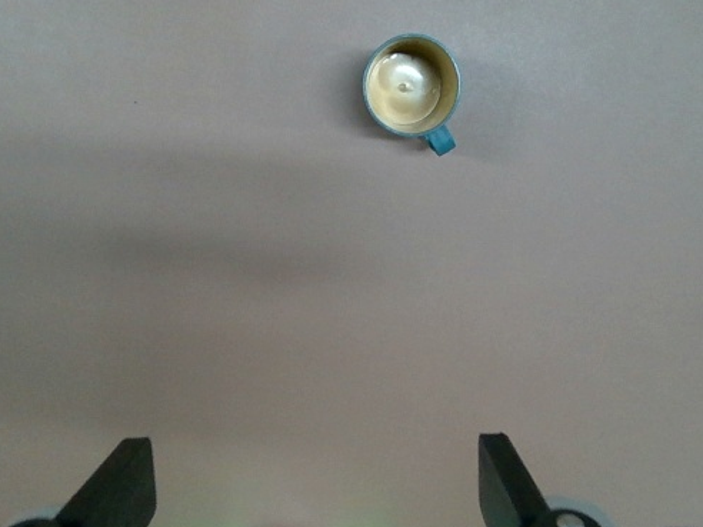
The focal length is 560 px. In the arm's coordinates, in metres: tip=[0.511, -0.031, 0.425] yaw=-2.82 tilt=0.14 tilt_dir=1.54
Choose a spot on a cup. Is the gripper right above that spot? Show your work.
Cup: pixel (410, 74)
Going straight down, the gripper lands at: (360, 200)
Offset right in the picture ≈ 0.050 m
Offset up in the picture ≈ 0.126 m
Picture right, in the arm's axes = (cos(yaw), sin(yaw)) = (cos(-2.82), sin(-2.82)) = (-0.949, -0.316)
Picture up, in the arm's axes = (-sin(yaw), cos(yaw)) = (0.316, -0.949)
Move = offset right × picture right + offset up × picture up = 0.050 × (-0.949, -0.316) + 0.126 × (0.316, -0.949) = (-0.008, -0.135) m
Target = tip + move = (0.511, -0.031) + (-0.008, -0.135) = (0.503, -0.166) m
Distance to move = √((-0.008)² + (-0.135)²) = 0.135 m
Lined up (within 0.02 m)? 0.135 ≥ 0.02, so no
